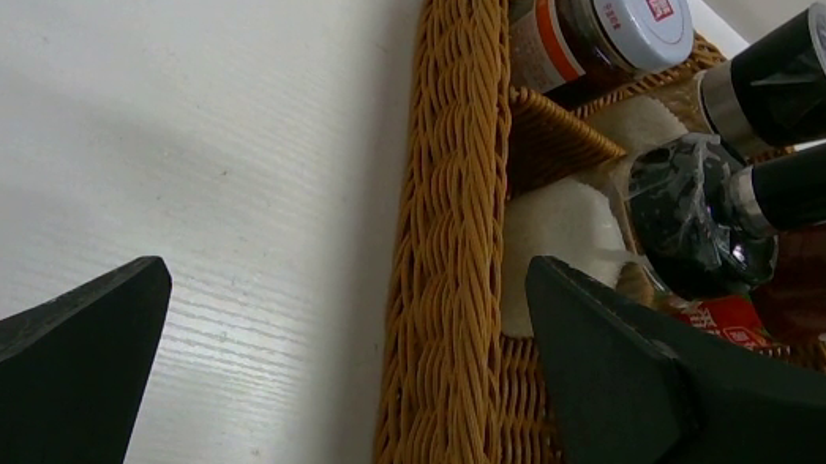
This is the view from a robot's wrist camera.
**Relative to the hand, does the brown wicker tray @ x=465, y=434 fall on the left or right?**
right

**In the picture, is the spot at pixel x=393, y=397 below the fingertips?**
yes

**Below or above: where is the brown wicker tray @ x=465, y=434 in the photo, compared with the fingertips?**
below

